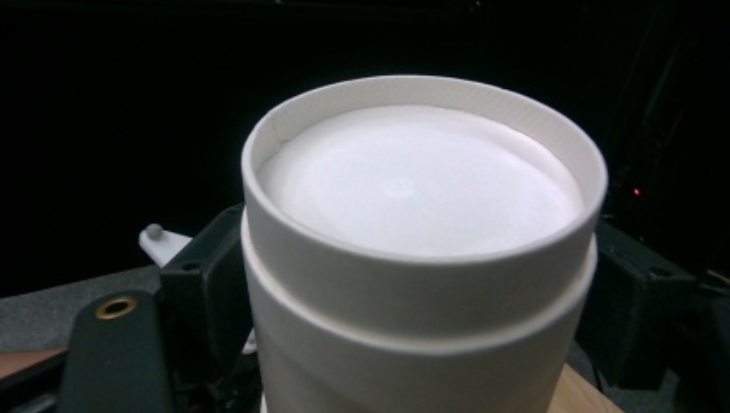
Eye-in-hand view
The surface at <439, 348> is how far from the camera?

The estimated depth of the surface at <439, 348> from the camera is 6 centimeters.

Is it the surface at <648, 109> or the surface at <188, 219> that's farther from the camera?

Of the surface at <648, 109> and the surface at <188, 219>, the one sitting further away is the surface at <648, 109>.

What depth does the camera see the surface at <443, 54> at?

The surface at <443, 54> appears at a camera distance of 137 centimeters.

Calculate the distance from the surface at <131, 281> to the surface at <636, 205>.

The distance separating the surface at <131, 281> and the surface at <636, 205> is roughly 214 centimeters.

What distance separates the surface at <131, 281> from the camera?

From where the picture was taken, the surface at <131, 281> is about 120 centimeters away.

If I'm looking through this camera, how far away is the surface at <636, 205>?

The surface at <636, 205> lies at roughly 178 centimeters from the camera.

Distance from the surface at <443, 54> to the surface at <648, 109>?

From the surface at <648, 109> to the surface at <443, 54> it is 103 centimeters.

